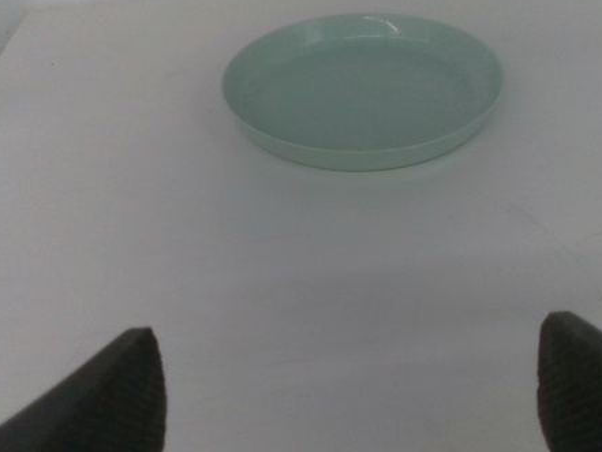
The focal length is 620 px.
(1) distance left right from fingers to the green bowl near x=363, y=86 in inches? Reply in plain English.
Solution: 0.6 inches to the right or so.
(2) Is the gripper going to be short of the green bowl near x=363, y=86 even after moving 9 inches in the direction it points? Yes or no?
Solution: yes
